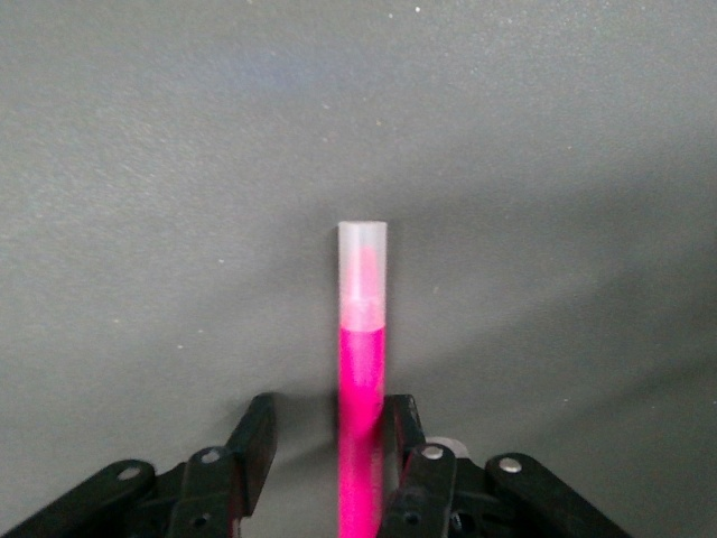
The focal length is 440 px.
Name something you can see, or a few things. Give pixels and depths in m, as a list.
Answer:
- pink marker (363,370): 0.143 m

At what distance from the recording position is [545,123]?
145 mm

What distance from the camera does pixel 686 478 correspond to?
6.83 inches

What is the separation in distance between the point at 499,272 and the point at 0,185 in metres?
0.17

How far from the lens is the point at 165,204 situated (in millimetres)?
142

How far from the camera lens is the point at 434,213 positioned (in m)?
0.15

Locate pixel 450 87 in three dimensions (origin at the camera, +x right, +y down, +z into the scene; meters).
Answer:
(0.029, -0.061, 0.141)

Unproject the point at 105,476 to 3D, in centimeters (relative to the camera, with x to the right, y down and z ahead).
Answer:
(-6.3, 5.0, 10.6)

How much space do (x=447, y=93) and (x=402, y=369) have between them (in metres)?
0.10

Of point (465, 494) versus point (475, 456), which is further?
point (475, 456)

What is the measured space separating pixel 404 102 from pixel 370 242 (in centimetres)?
4.7

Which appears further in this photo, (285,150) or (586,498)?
(586,498)

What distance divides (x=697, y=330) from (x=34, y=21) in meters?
0.25

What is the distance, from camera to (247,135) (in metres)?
0.14

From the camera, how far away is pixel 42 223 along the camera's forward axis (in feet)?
0.46

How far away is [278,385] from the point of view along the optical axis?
155 millimetres

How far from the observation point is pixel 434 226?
0.489 ft
